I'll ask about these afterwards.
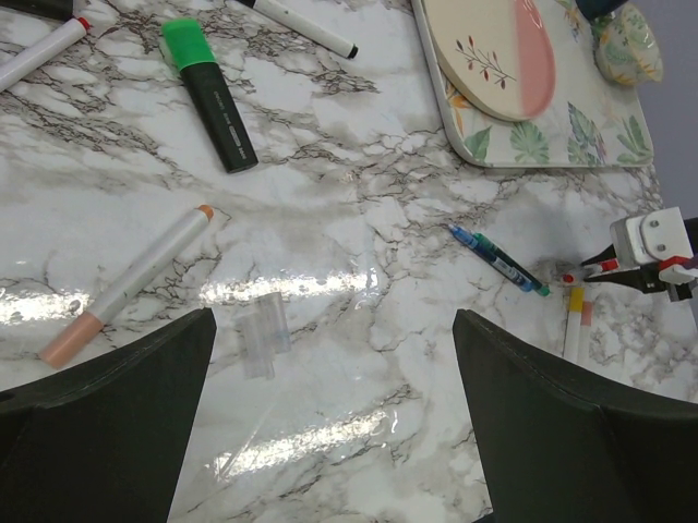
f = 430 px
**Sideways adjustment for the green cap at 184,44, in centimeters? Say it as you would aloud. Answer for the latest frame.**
ten centimetres left

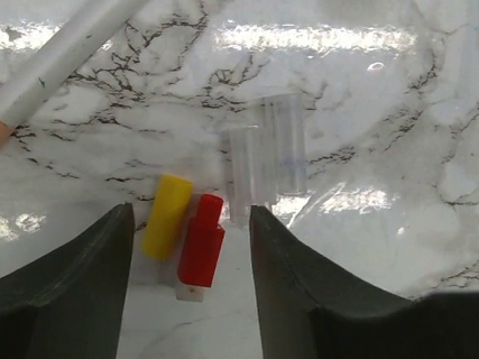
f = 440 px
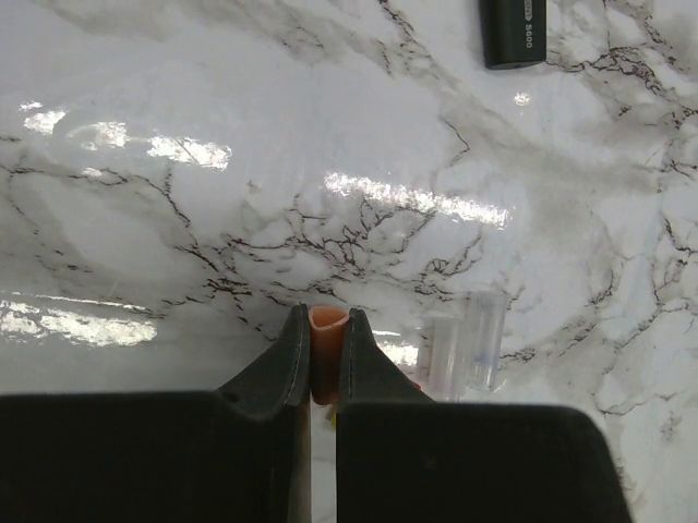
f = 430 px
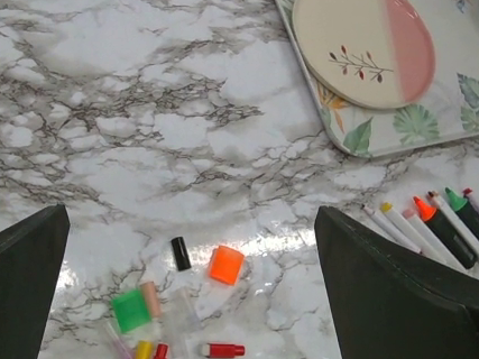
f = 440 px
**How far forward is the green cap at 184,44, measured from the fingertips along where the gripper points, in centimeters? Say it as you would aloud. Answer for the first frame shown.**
twenty-one centimetres

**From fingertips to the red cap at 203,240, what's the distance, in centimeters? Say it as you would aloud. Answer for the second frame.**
two centimetres

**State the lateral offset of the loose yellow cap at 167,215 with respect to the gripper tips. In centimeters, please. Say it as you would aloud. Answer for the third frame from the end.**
one centimetre left

